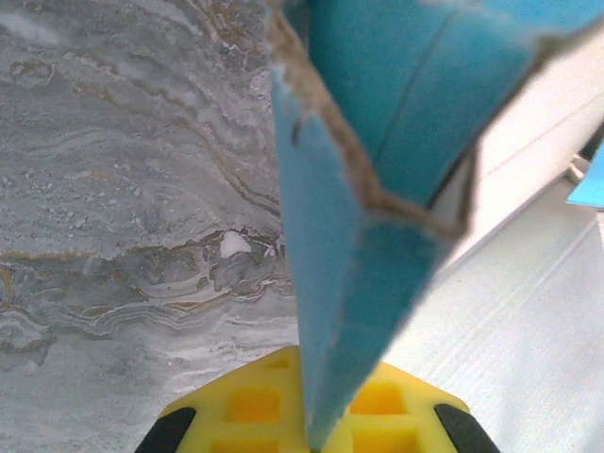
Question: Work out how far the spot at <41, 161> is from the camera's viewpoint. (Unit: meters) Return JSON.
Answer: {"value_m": 0.220}

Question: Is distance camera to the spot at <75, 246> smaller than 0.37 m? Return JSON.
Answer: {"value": true}

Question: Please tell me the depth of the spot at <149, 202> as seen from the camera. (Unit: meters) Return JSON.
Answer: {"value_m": 0.243}

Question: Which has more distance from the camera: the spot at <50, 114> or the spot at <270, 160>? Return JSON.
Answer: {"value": "spot at <270, 160>"}

